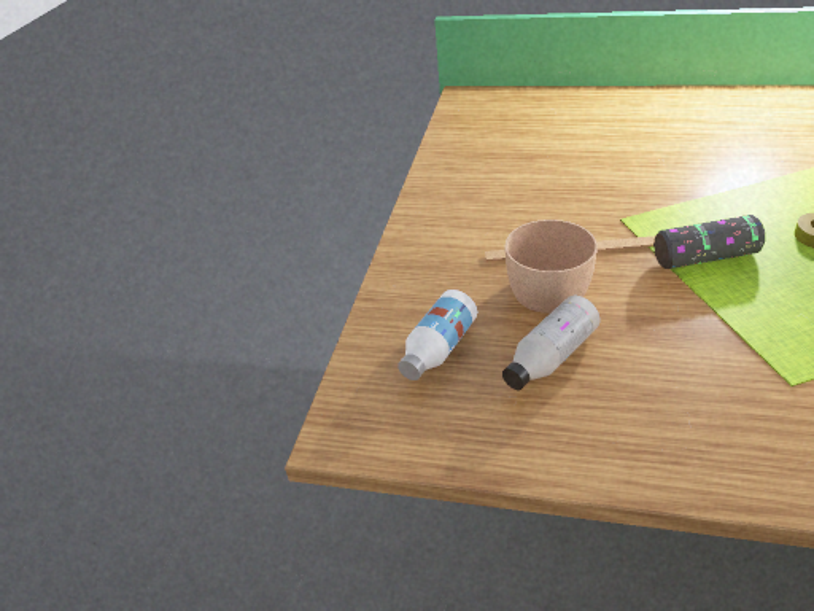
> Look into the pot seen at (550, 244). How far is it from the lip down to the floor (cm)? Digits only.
7
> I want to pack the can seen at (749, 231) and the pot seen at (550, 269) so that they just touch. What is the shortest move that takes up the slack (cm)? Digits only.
10
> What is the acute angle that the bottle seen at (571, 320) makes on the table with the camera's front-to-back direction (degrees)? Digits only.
47
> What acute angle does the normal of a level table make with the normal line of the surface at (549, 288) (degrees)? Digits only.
85
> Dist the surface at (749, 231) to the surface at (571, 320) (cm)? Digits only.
30
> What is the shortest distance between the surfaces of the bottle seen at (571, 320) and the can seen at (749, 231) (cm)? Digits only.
15
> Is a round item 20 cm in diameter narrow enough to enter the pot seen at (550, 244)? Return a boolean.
False
